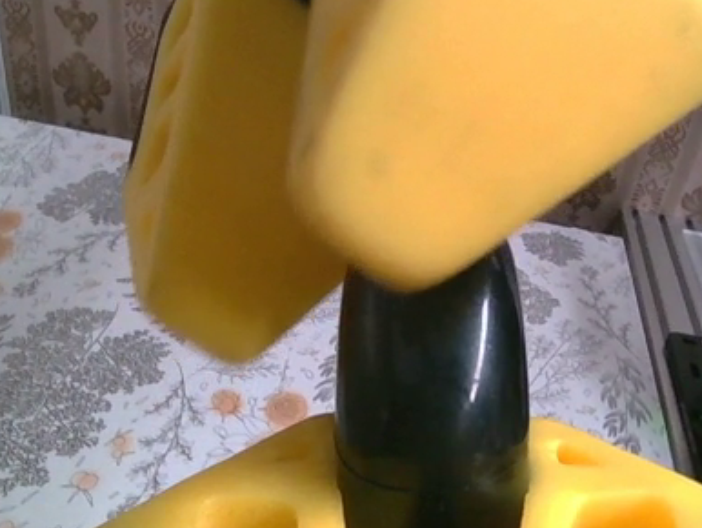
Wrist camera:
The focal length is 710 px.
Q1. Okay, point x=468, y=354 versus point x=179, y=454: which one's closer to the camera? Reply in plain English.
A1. Point x=468, y=354 is closer to the camera.

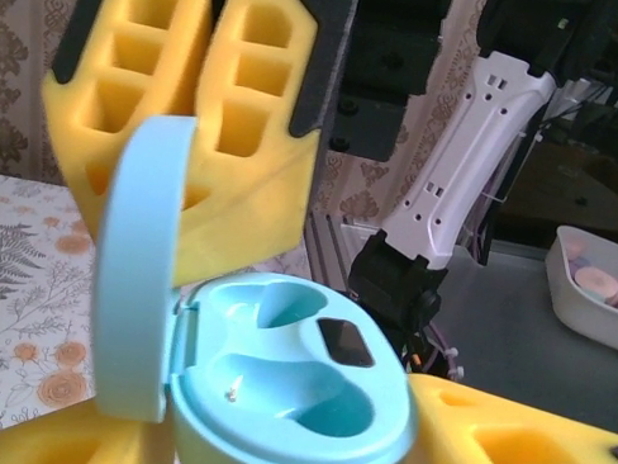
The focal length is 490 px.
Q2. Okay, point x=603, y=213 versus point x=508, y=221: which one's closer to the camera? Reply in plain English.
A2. Point x=508, y=221 is closer to the camera.

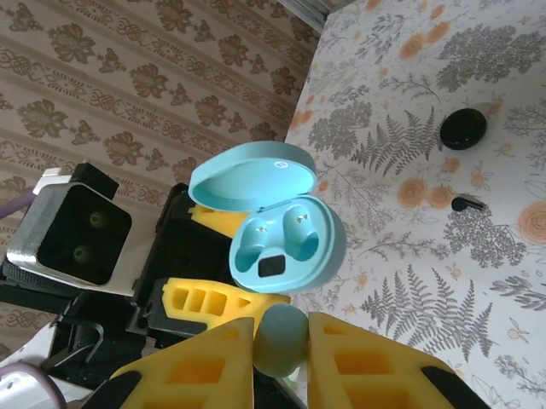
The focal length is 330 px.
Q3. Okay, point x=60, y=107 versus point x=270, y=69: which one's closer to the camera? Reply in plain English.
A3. Point x=60, y=107 is closer to the camera.

